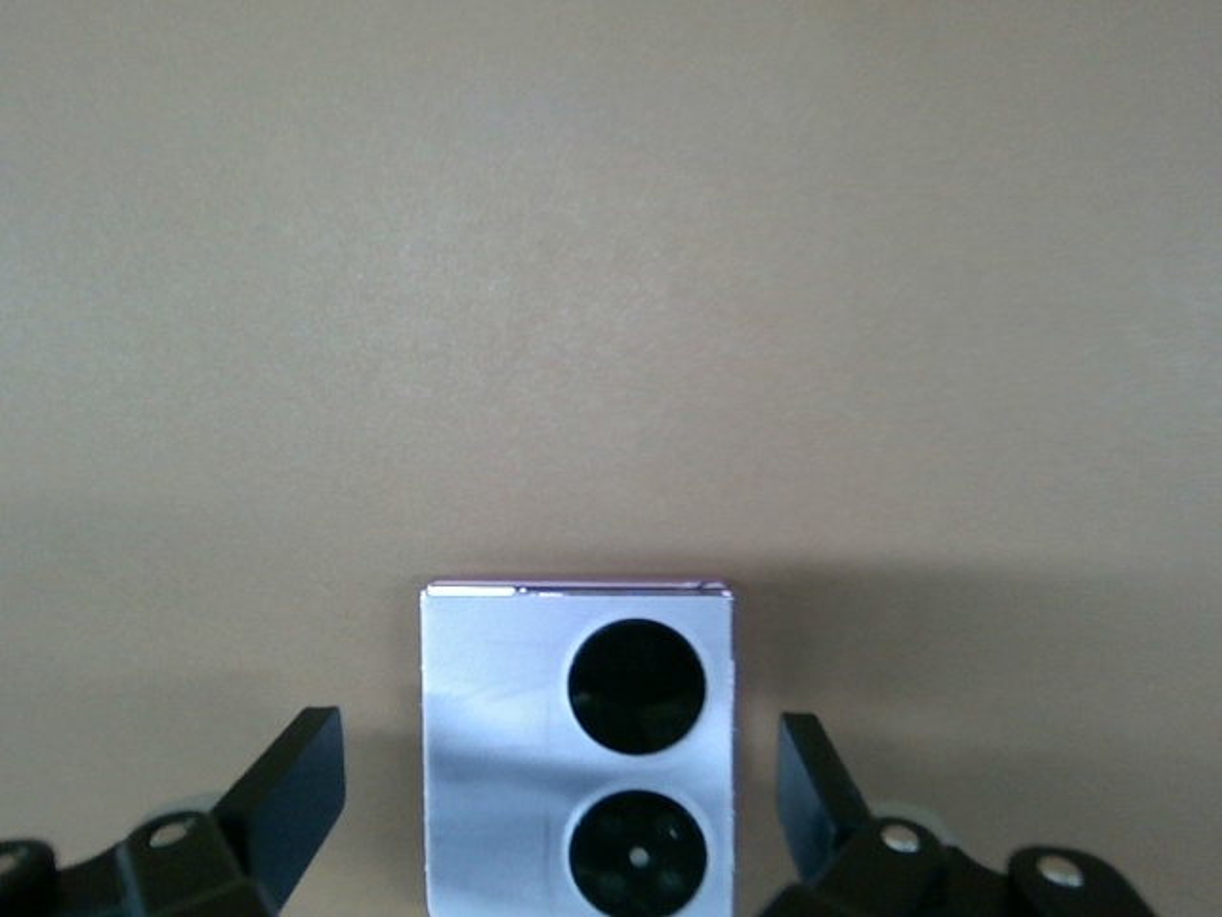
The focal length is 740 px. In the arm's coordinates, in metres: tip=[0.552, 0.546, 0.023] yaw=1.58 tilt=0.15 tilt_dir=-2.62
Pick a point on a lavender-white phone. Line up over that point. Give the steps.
Lavender-white phone: pixel (501, 746)
Spot straight below the gripper: (572, 716)
Offset right in the image ~ -0.017 m
Offset up in the image ~ -0.007 m
Image right, in the arm's axes = (cos(yaw), sin(yaw)) = (cos(1.58), sin(1.58)) = (-0.009, 1.000)
Image up, in the arm's axes = (-sin(yaw), cos(yaw)) = (-1.000, -0.009)
Move = offset right * image right + offset up * image up = -0.017 * (-0.009, 1.000) + (-0.007) * (-1.000, -0.009) = (0.007, -0.017) m
New position = tip + move = (0.552, 0.546) + (0.007, -0.017) = (0.559, 0.529) m
Length of the move = sqrt(0.007**2 + (-0.017)**2) = 0.018 m
Lined up already (within 0.02 m)? 0.018 < 0.02, so yes
